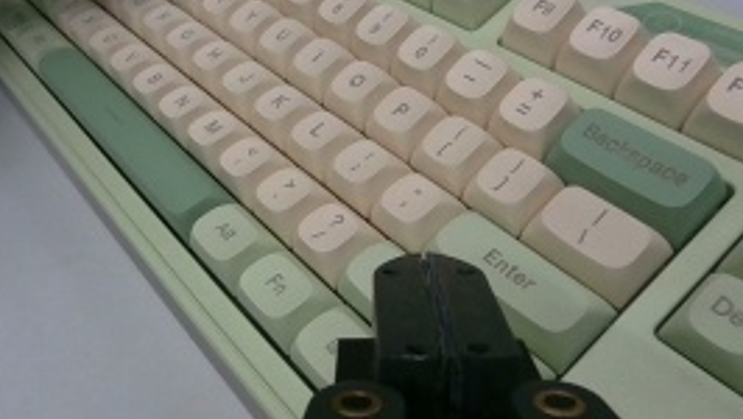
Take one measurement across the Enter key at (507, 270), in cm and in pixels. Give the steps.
True size ≈ 3.9 cm
Opposite edges: (453, 221), (588, 343)
Apparent size = √((588 - 453)² + (343 - 221)²) = 182 px
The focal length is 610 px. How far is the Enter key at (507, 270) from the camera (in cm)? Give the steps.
Distance from the camera = focal length · true size / apparent size = 610 · 3.9 / 182 = 13.1 cm
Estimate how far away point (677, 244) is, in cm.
12.7
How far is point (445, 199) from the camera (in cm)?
14.3
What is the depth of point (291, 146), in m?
0.168
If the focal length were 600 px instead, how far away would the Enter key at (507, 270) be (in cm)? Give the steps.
Distance from the camera = focal length · true size / apparent size = 600 · 3.9 / 182 = 12.9 cm
